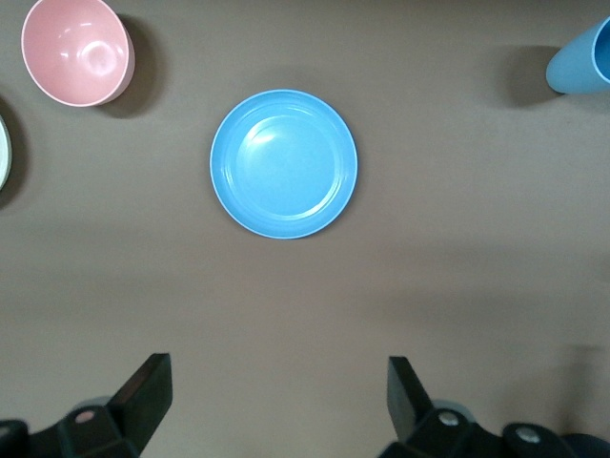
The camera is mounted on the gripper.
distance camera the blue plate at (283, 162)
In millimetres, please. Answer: The depth is 514 millimetres.
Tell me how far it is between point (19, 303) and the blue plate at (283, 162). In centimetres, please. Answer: My estimate is 47.4 centimetres.
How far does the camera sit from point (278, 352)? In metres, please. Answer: Depth: 0.573 metres.
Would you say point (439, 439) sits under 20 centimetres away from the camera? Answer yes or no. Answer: Yes.
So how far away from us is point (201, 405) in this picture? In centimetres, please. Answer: 59.6 centimetres, roughly.
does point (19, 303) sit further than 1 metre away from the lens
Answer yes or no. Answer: No.
